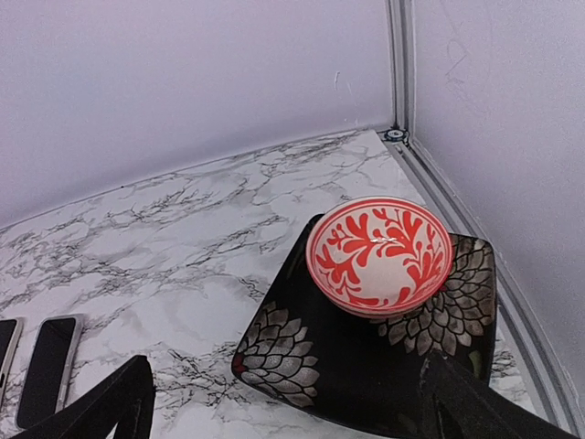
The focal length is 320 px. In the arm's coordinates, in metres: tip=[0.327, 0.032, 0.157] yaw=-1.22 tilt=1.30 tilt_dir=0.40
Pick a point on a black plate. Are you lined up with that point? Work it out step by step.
Black plate: pixel (284, 358)
Going straight down, the gripper lands at: (324, 438)
Offset right in the picture ≈ -0.027 m
Offset up in the picture ≈ 0.066 m
Picture right, in the arm's axes = (cos(yaw), sin(yaw)) = (cos(-1.22), sin(-1.22)) = (0.344, -0.939)
Picture up, in the arm's axes = (-sin(yaw), cos(yaw)) = (0.939, 0.344)
Move = offset right · picture right + offset up · picture up = -0.027 · (0.344, -0.939) + 0.066 · (0.939, 0.344) = (0.053, 0.048) m
New position = tip + move = (0.327, 0.032) + (0.053, 0.048) = (0.380, 0.080) m
Distance to move = √(0.053² + 0.048²) = 0.072 m
Lined up (within 0.02 m)? 0.072 ≥ 0.02, so no
